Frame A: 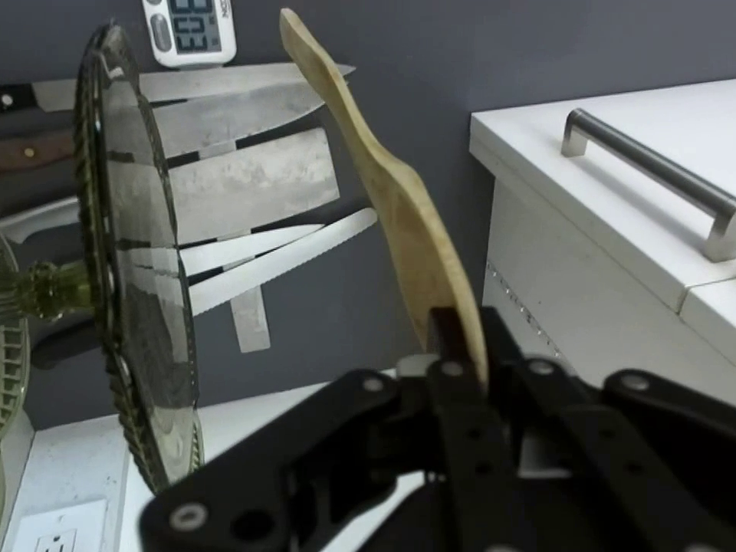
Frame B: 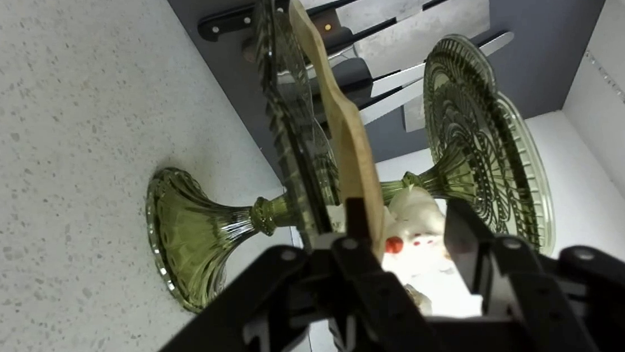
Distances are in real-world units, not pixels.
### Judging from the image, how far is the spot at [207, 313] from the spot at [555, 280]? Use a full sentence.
The spot at [555, 280] lies at a distance from the spot at [207, 313] of about 3.3 inches.

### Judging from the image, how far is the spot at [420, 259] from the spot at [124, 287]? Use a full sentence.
The direct distance between the spot at [420, 259] and the spot at [124, 287] works out to 6.2 inches.

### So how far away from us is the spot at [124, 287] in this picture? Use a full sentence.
The depth at the spot at [124, 287] is 8.9 inches.

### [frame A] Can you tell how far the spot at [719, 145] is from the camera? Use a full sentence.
The distance from the camera to the spot at [719, 145] is 18.0 inches.

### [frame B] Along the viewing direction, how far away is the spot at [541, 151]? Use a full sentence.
Relative to the camera, the spot at [541, 151] sits at a depth of 27.6 inches.

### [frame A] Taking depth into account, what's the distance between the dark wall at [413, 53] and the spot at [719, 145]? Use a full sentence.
The distance from the dark wall at [413, 53] to the spot at [719, 145] is 10.3 inches.

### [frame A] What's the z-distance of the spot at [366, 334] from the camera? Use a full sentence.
The spot at [366, 334] is at a depth of 26.2 inches.

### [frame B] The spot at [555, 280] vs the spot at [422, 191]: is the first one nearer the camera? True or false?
True.

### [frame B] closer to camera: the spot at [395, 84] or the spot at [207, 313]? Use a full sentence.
Checking the spot at [395, 84] against the spot at [207, 313], the one with less depth is the spot at [207, 313].

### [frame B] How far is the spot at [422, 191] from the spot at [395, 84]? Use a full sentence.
The distance from the spot at [422, 191] to the spot at [395, 84] is 15.0 inches.

